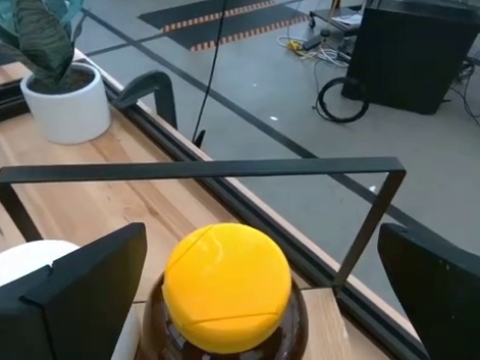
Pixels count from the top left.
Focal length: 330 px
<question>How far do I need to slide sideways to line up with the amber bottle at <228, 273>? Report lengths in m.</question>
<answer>0.013 m left.</answer>
